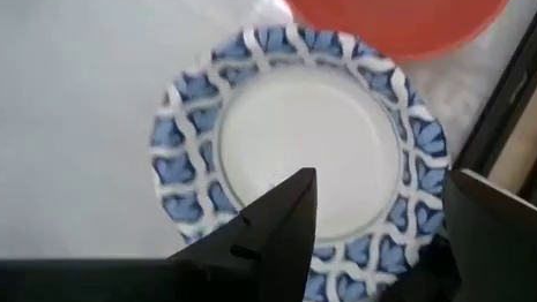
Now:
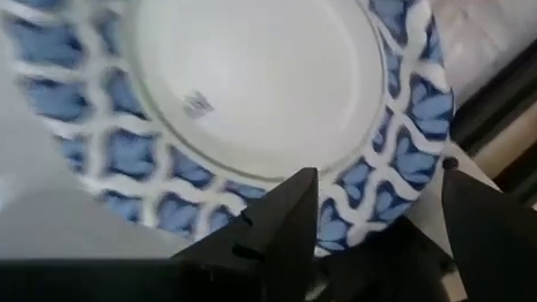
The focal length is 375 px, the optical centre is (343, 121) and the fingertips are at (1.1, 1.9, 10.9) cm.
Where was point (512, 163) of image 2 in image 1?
[527, 177]
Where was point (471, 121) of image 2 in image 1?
[476, 149]
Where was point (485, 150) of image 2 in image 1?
[496, 169]
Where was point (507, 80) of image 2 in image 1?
[490, 111]
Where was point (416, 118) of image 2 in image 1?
[421, 146]
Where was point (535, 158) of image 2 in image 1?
out of view
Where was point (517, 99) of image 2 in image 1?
[504, 123]
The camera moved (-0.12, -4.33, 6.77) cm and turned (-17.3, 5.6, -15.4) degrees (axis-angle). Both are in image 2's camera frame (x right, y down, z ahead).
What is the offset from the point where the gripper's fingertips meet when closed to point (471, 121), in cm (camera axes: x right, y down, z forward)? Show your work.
In image 1: (476, 149)
Lens distortion: small
Without the rotation = (476, 149) rotated by (17.3, -5.6, 15.4) degrees = (440, 66)
Parallax in y = 66 - 121 = -55 px
Pixels from centre = 66 - 121 = -55 px
Depth = (focal length * move down - pixels from centre * move ahead) / parallax = (375 * (-4.33) - (-55) * 6.77) / (-55) = (-1623.75 - (-372.35)) / (-55) = -1251.4 / (-55) = 22.8 cm
Right of the camera = (x - centre x) * depth / focal length = (471 - 343) * 22.8 / 375 = 7.8 cm
Down from the camera = (y - centre y) * depth / focal length = (121 - 121) * 22.8 / 375 = 0.0 cm
From the fingertips = (right, down, depth) - fingertips = (7.8, 0.0, 22.8) - (1.1, 1.9, 10.9) = (6.7, -1.9, 11.9) cm
Would the fingertips close on that exact spot? no
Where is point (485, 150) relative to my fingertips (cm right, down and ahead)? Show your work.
In image 1: (496, 169)
Lens distortion: small
Without the rotation = (496, 169) rotated by (17.3, -5.6, 15.4) degrees = (452, 89)
Parallax in y = 89 - 150 = -61 px
Pixels from centre = 89 - 121 = -32 px
Depth = (focal length * move down - pixels from centre * move ahead) / parallax = (375 * (-4.33) - (-32) * 6.77) / (-61) = (-1623.75 - (-216.64)) / (-61) = -1407.11 / (-61) = 23.1 cm
Right of the camera = (x - centre x) * depth / focal length = (485 - 343) * 23.1 / 375 = 8.7 cm
Down from the camera = (y - centre y) * depth / focal length = (150 - 121) * 23.1 / 375 = 1.8 cm
From the fingertips = (right, down, depth) - fingertips = (8.7, 1.8, 23.1) - (1.1, 1.9, 10.9) = (7.6, -0.1, 12.2) cm
Would the fingertips close on that exact spot? no
